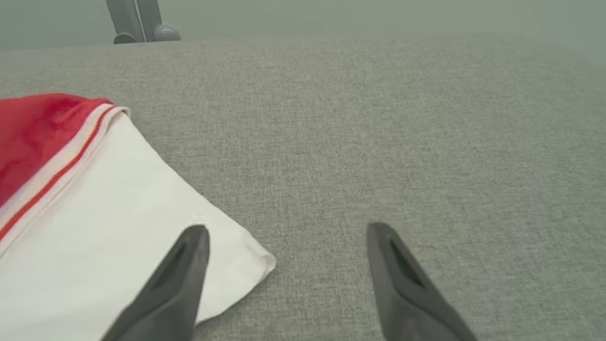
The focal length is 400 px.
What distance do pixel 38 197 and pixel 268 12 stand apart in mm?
464

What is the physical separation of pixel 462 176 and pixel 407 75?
0.321ft

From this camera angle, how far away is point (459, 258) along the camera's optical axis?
17.5 cm

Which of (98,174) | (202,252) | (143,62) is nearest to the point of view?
(202,252)

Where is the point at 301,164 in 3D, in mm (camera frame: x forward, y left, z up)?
(208, 1, 3)

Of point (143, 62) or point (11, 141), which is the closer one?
point (11, 141)

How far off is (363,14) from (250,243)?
19.33 inches

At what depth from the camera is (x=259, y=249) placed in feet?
0.538

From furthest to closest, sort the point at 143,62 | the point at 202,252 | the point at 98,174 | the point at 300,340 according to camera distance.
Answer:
the point at 143,62 → the point at 98,174 → the point at 300,340 → the point at 202,252

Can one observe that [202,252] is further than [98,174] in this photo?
No

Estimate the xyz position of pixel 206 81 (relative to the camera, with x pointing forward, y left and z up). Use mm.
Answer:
(261, 64, 58)

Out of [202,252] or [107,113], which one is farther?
[107,113]

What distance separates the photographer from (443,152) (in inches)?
8.86

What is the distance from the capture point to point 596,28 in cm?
63.4

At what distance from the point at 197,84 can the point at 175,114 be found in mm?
35

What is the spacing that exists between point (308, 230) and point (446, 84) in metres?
0.161

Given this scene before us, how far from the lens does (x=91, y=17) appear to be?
0.547 meters

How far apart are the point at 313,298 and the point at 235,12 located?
0.502 meters

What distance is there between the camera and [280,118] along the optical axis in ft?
0.773

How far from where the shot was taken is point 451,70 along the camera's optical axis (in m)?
0.293

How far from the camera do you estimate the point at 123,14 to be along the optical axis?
556mm

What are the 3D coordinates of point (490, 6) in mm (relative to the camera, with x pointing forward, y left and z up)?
(589, -262, 229)

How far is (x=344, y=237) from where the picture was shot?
0.578ft
